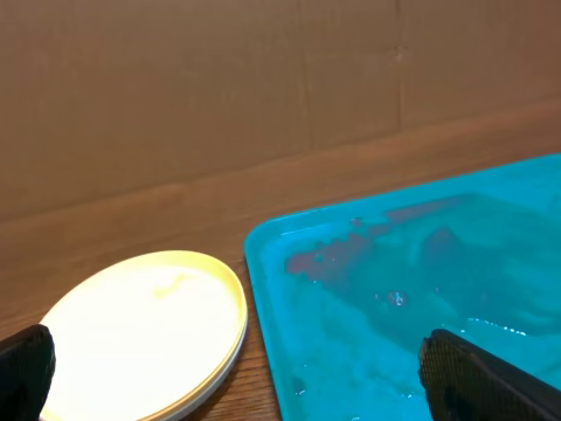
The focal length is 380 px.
Q1. Hey, is the turquoise tray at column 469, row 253 within 20 inches of your fingertips right now?
A1. Yes.

